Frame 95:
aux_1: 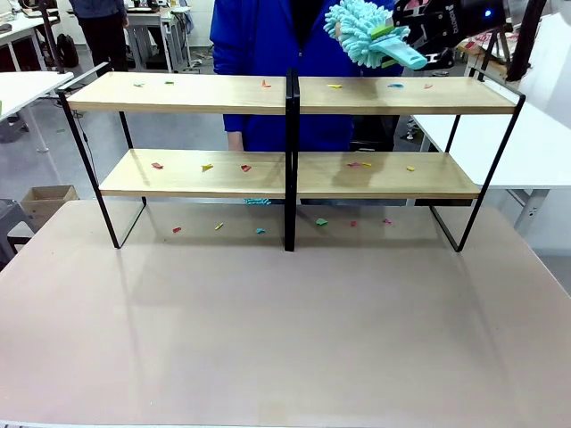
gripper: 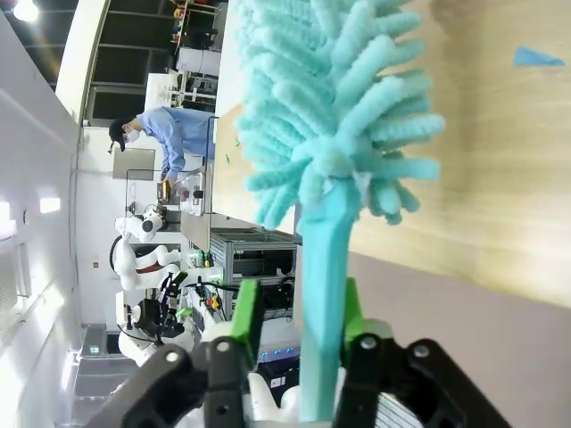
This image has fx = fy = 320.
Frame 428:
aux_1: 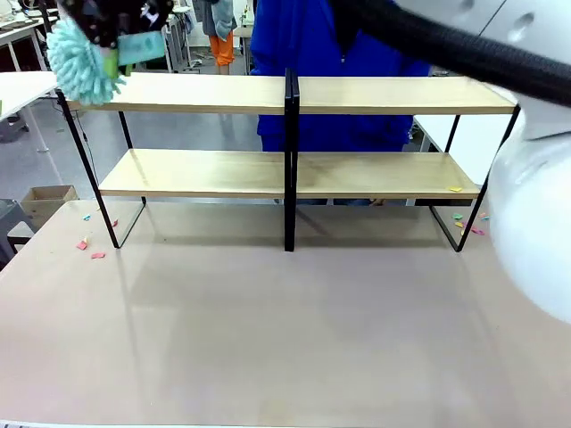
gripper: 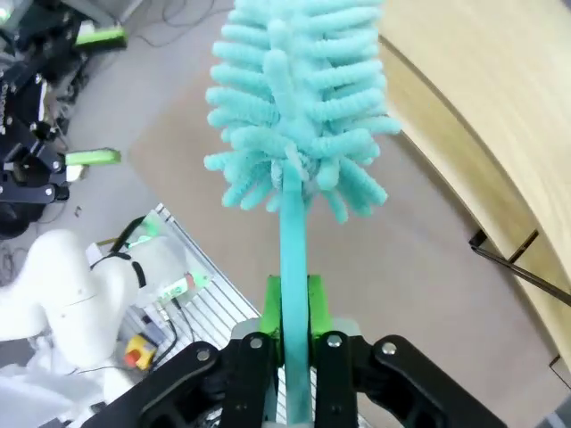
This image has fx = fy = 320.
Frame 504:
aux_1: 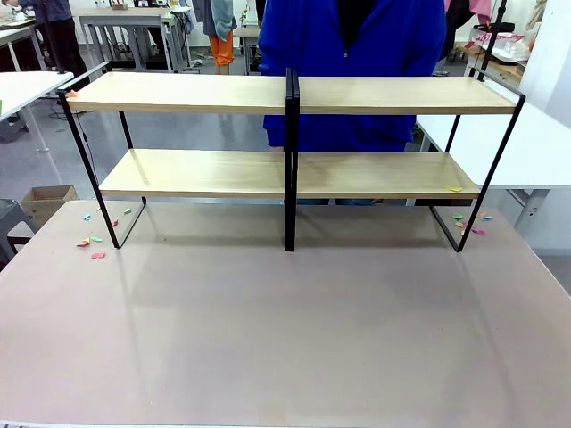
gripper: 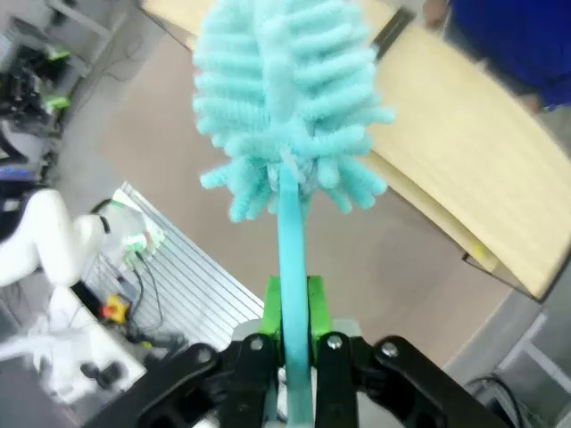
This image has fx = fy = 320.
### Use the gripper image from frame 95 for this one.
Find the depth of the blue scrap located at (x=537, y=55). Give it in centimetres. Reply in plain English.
About 11.5 cm from the camera.

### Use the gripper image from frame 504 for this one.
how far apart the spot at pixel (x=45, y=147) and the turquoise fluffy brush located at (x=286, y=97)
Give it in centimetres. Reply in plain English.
Roughly 258.5 cm.

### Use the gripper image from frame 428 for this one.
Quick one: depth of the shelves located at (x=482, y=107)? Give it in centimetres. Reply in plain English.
20.6 cm or so.

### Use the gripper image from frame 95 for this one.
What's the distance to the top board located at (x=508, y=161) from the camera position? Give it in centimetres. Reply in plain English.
Maybe 14.1 cm.

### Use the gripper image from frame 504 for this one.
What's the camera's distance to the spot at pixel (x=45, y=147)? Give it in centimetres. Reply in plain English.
It's 190.4 cm away.

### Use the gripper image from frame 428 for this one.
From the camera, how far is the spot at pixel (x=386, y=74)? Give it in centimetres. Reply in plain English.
About 38.8 cm from the camera.

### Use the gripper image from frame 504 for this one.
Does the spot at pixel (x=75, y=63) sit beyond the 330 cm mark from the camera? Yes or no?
No.

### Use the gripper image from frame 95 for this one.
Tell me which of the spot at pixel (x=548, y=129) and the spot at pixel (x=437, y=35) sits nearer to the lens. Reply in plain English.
I'd say the spot at pixel (x=548, y=129).

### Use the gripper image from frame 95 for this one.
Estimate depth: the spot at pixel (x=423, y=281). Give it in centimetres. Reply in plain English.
The spot at pixel (x=423, y=281) sits about 58.5 cm away.

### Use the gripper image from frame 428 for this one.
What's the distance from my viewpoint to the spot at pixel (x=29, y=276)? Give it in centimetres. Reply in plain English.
The spot at pixel (x=29, y=276) sits about 42.6 cm away.

